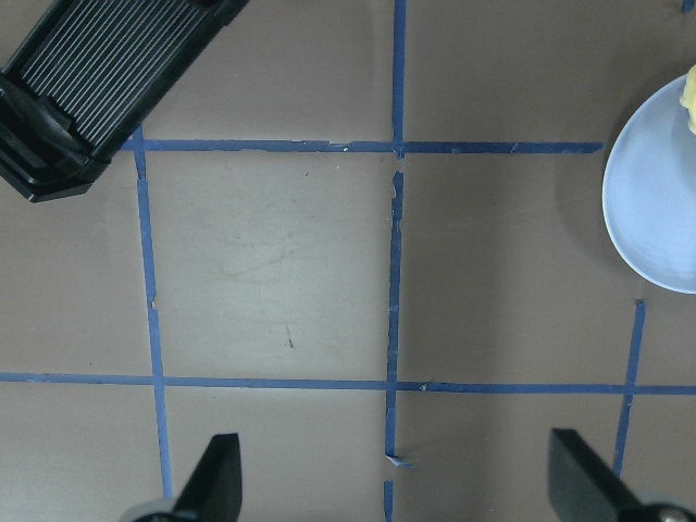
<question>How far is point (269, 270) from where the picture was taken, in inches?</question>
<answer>Approximately 19.4 inches.</answer>
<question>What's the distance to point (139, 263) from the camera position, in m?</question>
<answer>Roughly 0.496 meters from the viewpoint.</answer>
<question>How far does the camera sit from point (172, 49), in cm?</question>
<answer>43.5 centimeters from the camera.</answer>
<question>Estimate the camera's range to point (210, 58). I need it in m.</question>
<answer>I'd estimate 0.447 meters.</answer>
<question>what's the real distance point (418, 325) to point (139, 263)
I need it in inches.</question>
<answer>Around 11.1 inches, point to point.</answer>
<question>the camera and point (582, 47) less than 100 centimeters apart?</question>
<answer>Yes</answer>
